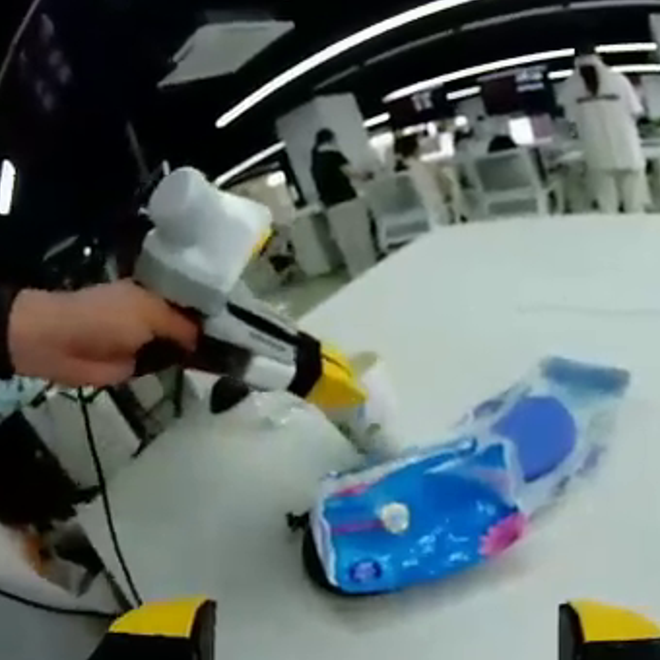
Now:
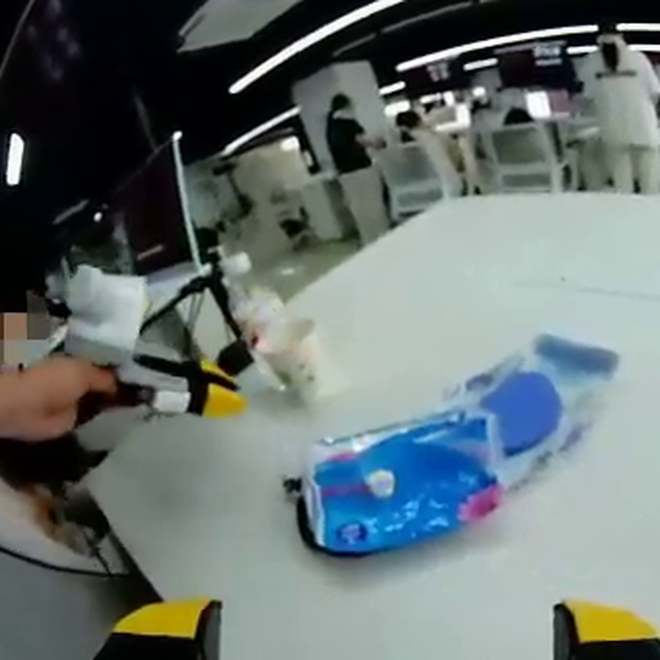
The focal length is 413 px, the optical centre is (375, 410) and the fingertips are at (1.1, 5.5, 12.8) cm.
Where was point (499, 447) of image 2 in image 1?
[518, 475]
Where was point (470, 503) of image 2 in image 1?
[491, 535]
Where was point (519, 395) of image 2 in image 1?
[531, 419]
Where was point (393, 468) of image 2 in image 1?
[406, 501]
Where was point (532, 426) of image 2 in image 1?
[547, 450]
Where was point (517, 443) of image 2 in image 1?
[534, 469]
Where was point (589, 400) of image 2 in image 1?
[602, 421]
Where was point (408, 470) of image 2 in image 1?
[423, 503]
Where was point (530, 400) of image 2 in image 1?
[544, 424]
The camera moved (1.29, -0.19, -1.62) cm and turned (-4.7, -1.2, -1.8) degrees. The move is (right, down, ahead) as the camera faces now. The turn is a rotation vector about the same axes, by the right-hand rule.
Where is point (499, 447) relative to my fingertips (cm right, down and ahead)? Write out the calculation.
Same point in image 1: (518, 475)
Lens distortion: too large to triangulate
Depth ≈ 27.3 cm
Right of the camera ≈ 8.4 cm
Down from the camera ≈ 2.5 cm
Offset = (right, down, depth) - fingertips = (8.4, 2.5, 27.3) - (1.1, 5.5, 12.8) = (7.3, -3.0, 14.5) cm
Would closing now pinch that exact spot? no
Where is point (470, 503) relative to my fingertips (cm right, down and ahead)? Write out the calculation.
Same point in image 1: (491, 535)
Lens distortion: too large to triangulate
Depth ≈ 26.4 cm
Right of the camera ≈ 6.3 cm
Down from the camera ≈ 6.2 cm
Offset = (right, down, depth) - fingertips = (6.3, 6.2, 26.4) - (1.1, 5.5, 12.8) = (5.2, 0.7, 13.6) cm
Would closing now pinch that exact spot? no
